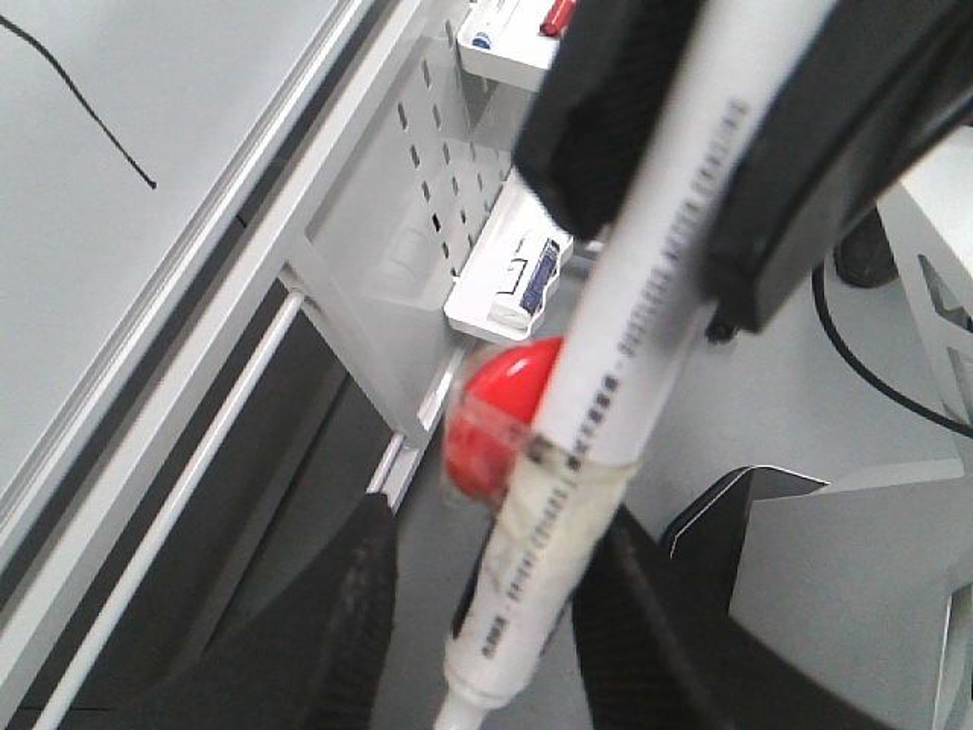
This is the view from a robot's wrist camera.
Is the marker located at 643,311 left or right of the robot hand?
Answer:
Right
